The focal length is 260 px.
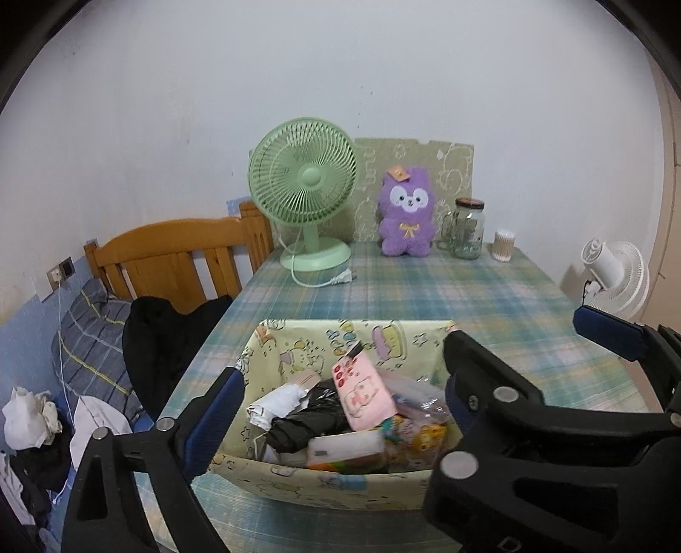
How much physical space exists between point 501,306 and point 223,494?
19.55 inches

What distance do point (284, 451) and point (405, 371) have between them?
0.153 metres

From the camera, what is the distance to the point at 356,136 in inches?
22.04

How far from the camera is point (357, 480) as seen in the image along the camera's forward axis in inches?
4.77

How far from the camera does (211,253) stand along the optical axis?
2.390ft

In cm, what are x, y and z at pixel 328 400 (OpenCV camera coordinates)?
(-1.3, 8.9, 21.4)

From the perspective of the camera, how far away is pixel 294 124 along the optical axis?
15.18 inches

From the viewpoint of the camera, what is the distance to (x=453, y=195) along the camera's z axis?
61.6 centimetres

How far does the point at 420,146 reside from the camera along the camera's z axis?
22.04 inches

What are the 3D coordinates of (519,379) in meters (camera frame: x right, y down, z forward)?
(0.052, 0.024, 0.062)

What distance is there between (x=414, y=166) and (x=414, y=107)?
162 mm

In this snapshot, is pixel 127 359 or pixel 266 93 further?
pixel 127 359

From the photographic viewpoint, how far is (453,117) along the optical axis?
19.85 inches

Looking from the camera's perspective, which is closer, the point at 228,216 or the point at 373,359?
the point at 373,359

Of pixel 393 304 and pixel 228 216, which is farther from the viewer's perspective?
pixel 228 216

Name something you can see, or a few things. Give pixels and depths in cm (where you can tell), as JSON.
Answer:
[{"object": "clear crinkly packet", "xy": [419, 402]}, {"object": "pink pouch", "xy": [364, 395], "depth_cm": 19.9}, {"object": "glass jar", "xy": [466, 227]}, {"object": "green fan", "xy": [304, 187], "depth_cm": 43.6}, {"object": "small cotton-swab tub", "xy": [504, 244], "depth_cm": 55.2}, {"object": "wooden headboard", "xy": [178, 251], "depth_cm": 72.6}]

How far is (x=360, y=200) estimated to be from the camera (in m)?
0.651

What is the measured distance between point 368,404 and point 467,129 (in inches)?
26.71
